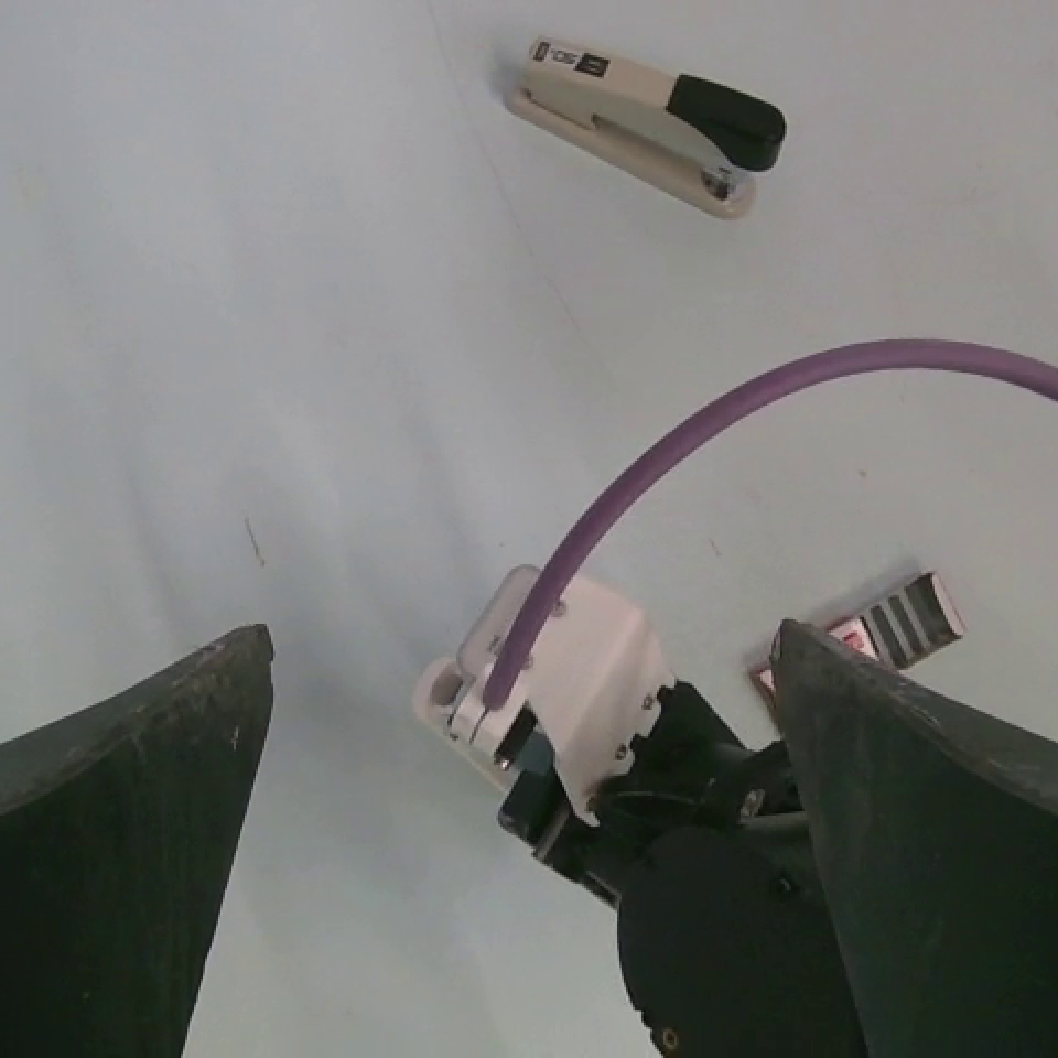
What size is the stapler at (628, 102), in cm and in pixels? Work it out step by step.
True size ≈ 14.4 cm
Edges: (529, 53), (763, 170)
Size in pixels = √((763 − 529)² + (170 − 53)²) = 262 px
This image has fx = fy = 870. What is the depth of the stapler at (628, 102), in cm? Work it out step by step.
Depth = focal length × true size ÷ size in pixels = 870 × 14.4 ÷ 262 = 47.8 cm
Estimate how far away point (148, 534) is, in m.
0.407
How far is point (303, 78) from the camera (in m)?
0.469
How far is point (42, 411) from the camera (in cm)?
40.6
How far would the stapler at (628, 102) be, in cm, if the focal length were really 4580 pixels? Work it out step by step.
Depth = focal length × true size ÷ size in pixels = 4580 × 14.4 ÷ 262 = 251.7 cm
